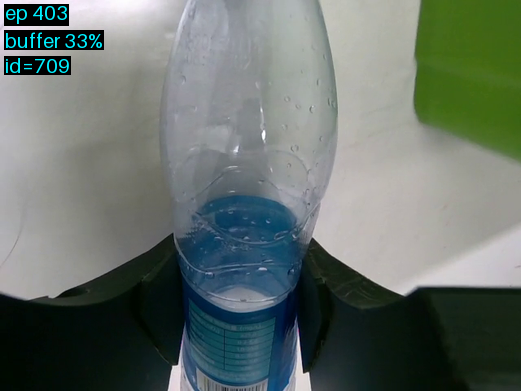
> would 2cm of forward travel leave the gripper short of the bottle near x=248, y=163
Yes.
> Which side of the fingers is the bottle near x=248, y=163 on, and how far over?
0.2cm right.
